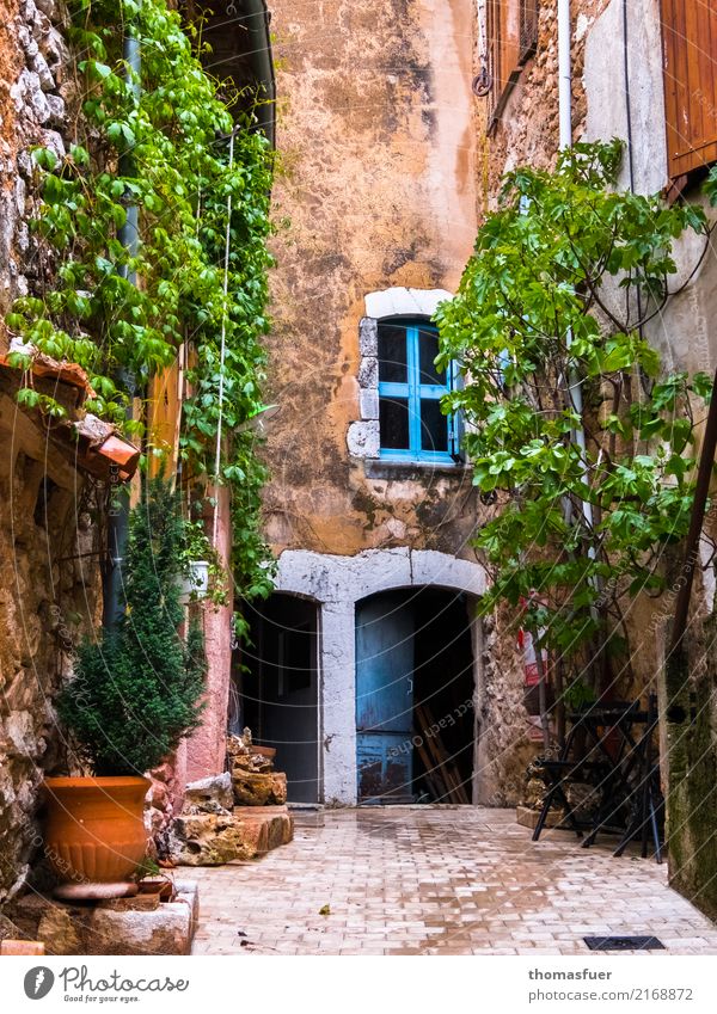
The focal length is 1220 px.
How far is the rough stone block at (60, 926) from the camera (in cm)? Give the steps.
Endpoints: (60, 905), (60, 955)
Real size ≈ 15.9 cm
Size in the image = 955 - 905 = 50 px
Depth = focal length * real size / size in the image = 1220 * 15.9 / 50 = 388.0 cm
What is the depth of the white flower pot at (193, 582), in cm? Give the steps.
Endpoints: (193, 561), (193, 601)
Real size ≈ 21.9 cm
Size in the image = 601 - 561 = 40 px
Depth = focal length * real size / size in the image = 1220 * 21.9 / 40 = 668.0 cm
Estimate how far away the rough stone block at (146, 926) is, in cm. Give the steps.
Endpoints: (88, 928), (193, 928)
Real size ≈ 34.6 cm
Size in the image = 193 - 88 = 105 px
Depth = focal length * real size / size in the image = 1220 * 34.6 / 105 = 402.0 cm
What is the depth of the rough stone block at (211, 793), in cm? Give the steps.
Endpoints: (183, 794), (233, 793)
Real size ≈ 28.6 cm
Size in the image = sqrt((233 - 183)^2 + (794 - 793)^2) = 50 px
Depth = focal length * real size / size in the image = 1220 * 28.6 / 50 = 697.8 cm
